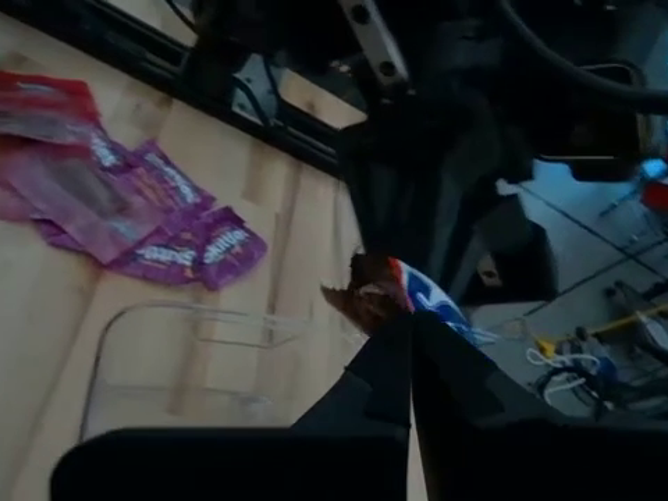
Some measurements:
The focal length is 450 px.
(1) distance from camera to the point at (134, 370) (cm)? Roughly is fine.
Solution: Estimated at 33 cm.
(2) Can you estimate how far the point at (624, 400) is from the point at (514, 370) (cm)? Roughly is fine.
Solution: The distance is about 84 cm.
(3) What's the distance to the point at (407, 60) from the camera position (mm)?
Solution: Roughly 161 mm.
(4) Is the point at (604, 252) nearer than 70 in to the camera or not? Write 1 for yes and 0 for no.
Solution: 0
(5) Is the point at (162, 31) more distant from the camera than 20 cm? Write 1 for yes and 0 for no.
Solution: 1
